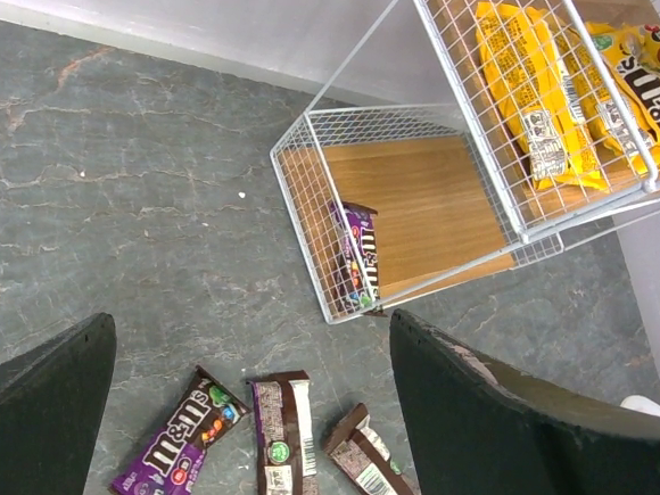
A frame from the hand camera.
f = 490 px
In the direction the gripper is pointing, how far off is the purple candy bag at column 154, row 487? Answer in a sentence.
Looking down the gripper's axis, the fingertips are behind the purple candy bag at column 154, row 487 by 0.024m.
For the purple candy bag at column 154, row 487, what's the left/right correction for the gripper? Answer in a sentence.
The off-center distance of the purple candy bag at column 154, row 487 from the gripper centerline is 0.076m to the left.
